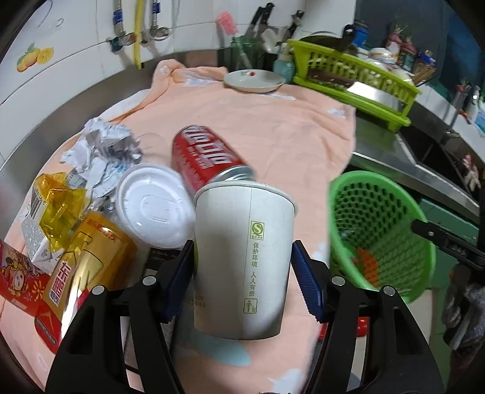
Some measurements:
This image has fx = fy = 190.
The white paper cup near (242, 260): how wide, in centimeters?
About 5.4 centimeters
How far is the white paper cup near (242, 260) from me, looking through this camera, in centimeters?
About 8.7 centimeters
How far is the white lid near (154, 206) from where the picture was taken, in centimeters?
About 17.4 centimeters
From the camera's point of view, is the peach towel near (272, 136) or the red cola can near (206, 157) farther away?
The peach towel
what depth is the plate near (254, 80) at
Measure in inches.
About 20.1 inches
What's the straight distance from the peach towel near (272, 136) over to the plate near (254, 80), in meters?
About 0.328 meters
